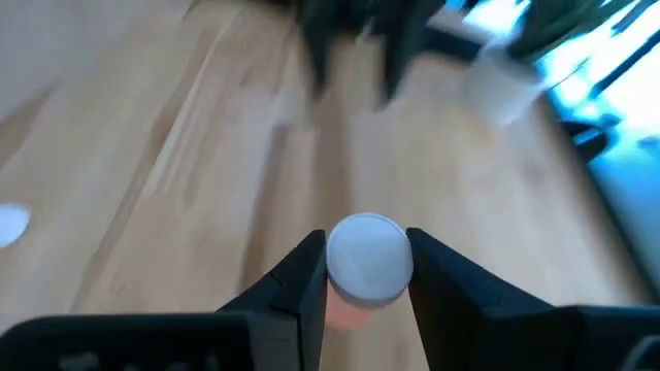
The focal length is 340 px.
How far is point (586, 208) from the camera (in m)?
0.42
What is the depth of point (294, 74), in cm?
40.0
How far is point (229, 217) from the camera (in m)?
0.27
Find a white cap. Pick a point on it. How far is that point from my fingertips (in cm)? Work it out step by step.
Where the fingertips would meet: at (368, 243), depth ≈ 10.9 cm
White cap: at (367, 248), depth ≈ 9.2 cm
Forward = object depth - fingertip depth = 9.2 - 10.9 = -1.7 cm
Right of the fingertips ≈ -0.2 cm
Down from the fingertips ≈ -0.1 cm
Total distance = √(forward² + right² + down²) = √((-1.7)² + (-0.2)² + (-0.1)²) = 1.7 cm
